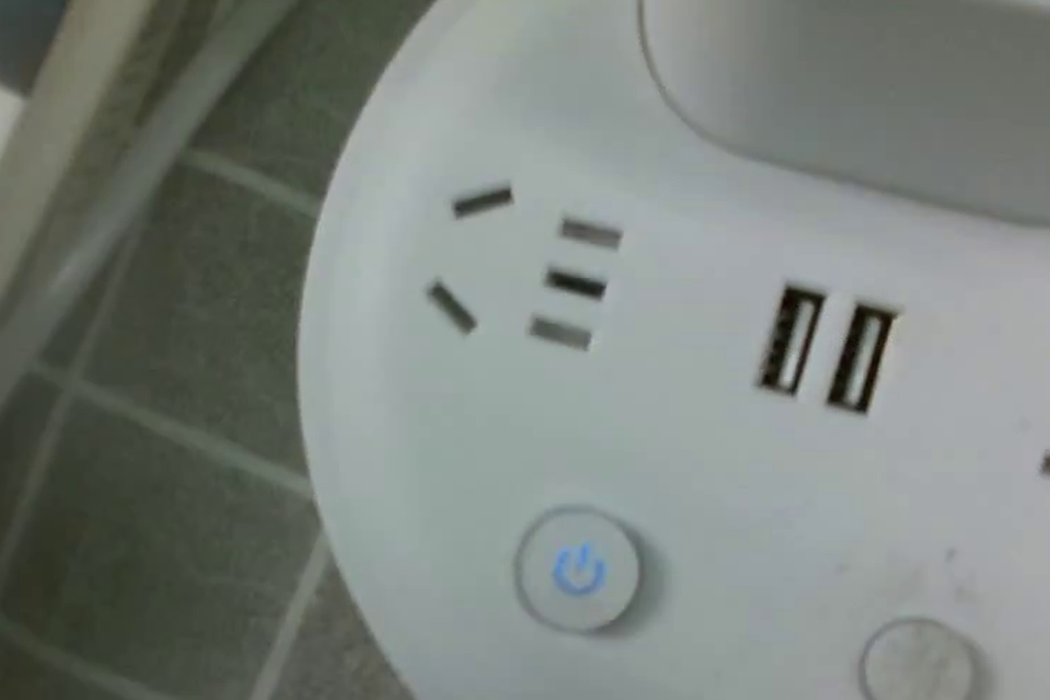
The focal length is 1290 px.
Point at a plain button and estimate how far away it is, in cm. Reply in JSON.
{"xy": [921, 673], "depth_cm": 15.7}
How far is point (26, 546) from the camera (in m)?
0.203
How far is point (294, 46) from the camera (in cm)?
19.6
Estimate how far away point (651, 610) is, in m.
0.162
